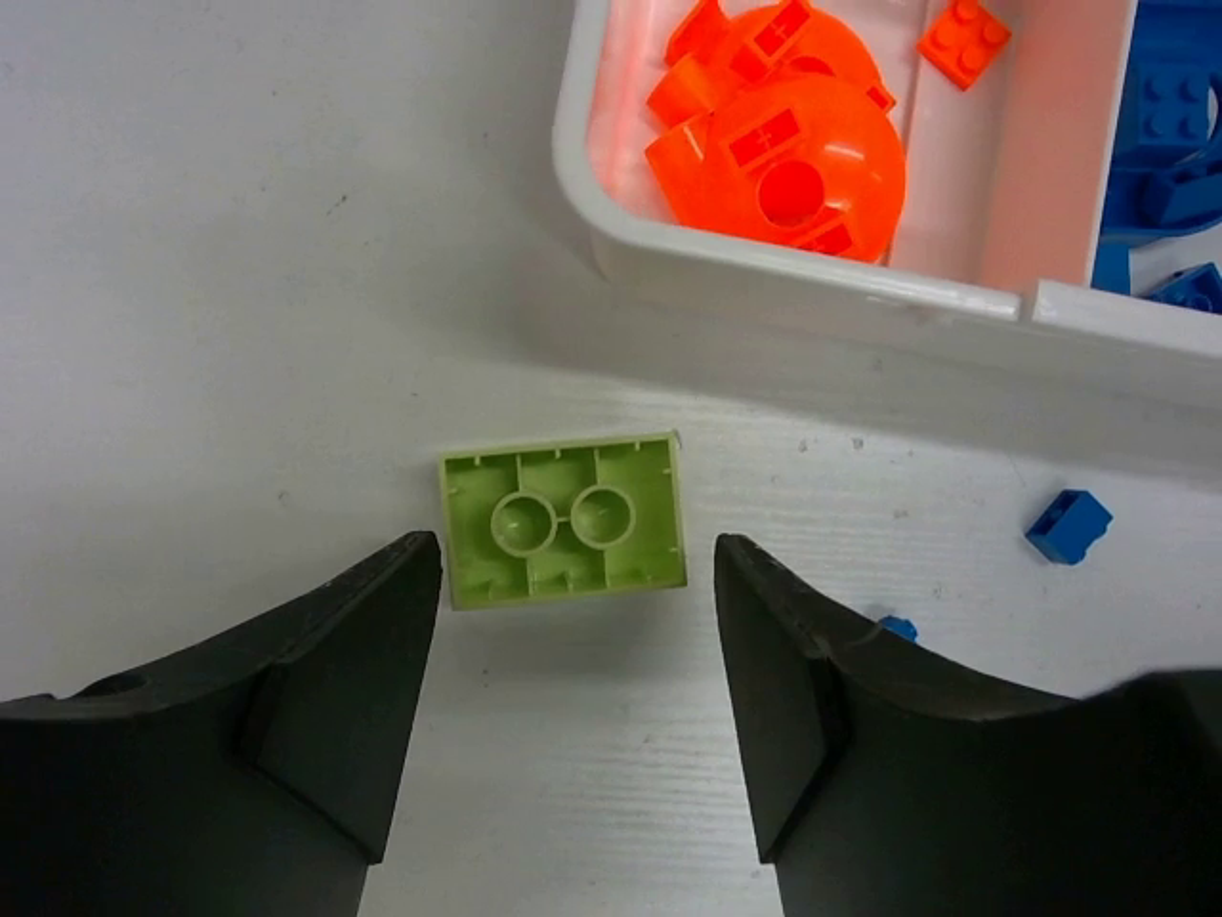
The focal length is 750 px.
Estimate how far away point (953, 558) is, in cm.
17.9
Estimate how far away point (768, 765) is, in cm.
10.2
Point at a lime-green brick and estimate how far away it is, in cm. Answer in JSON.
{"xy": [564, 522], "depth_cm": 15.1}
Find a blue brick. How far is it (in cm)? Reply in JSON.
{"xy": [1068, 526], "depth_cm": 17.5}
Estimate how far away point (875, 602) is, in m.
0.18
